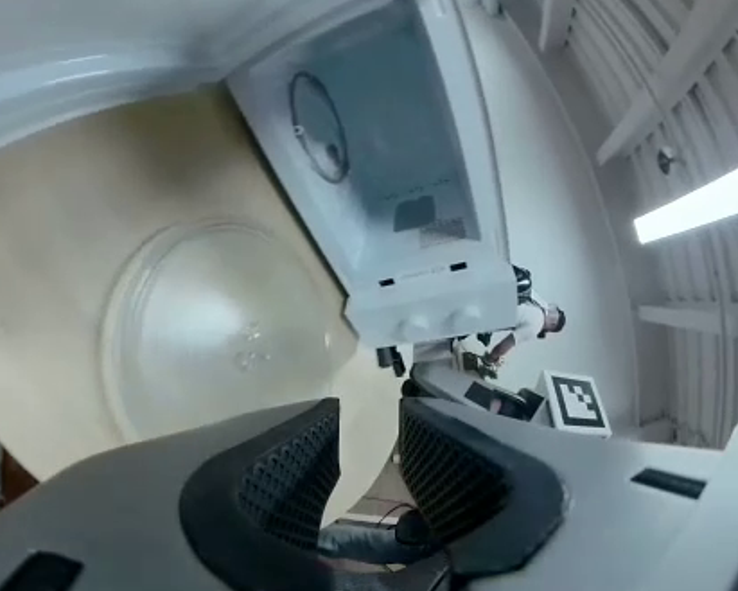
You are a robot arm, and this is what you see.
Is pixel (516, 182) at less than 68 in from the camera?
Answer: No
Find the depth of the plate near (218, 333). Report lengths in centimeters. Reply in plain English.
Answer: The plate near (218, 333) has a depth from the camera of 22.0 cm.
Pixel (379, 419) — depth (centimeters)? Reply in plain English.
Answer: Pixel (379, 419) lies at roughly 50.4 cm from the camera.
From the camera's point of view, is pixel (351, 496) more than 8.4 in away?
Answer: Yes
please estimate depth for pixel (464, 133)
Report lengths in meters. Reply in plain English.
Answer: From where the picture was taken, pixel (464, 133) is about 0.236 m away.
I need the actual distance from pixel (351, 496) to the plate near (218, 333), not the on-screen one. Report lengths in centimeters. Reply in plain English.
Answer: The direct distance between pixel (351, 496) and the plate near (218, 333) works out to 31.8 cm.
